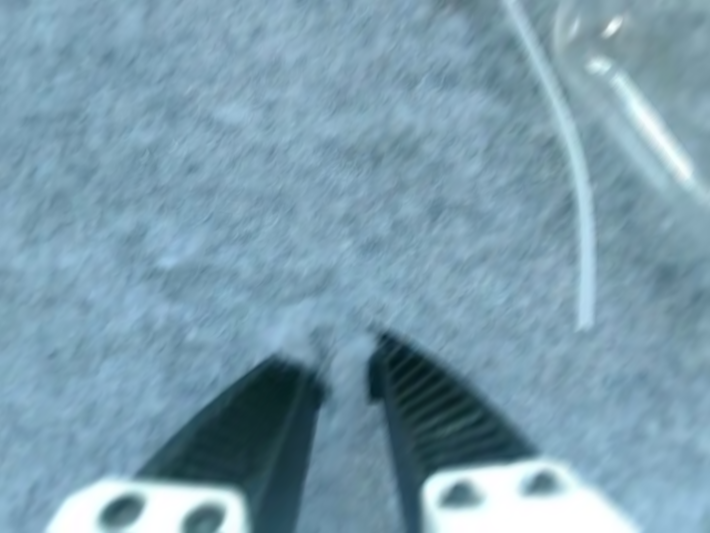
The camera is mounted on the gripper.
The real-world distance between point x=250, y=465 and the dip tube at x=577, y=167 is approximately 10.4 centimetres.
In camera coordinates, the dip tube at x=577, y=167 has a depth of 12.8 centimetres.
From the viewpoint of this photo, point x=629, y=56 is 12.9 centimetres away.
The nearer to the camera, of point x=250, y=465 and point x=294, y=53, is point x=250, y=465.
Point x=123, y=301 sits 14.5 centimetres from the camera.
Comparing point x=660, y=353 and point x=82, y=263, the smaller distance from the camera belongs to point x=660, y=353.
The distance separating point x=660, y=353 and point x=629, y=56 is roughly 7.6 centimetres.
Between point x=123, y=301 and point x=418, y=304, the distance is 8.4 centimetres.
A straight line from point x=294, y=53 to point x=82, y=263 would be 8.6 centimetres long.
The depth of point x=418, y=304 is 13.3 centimetres.
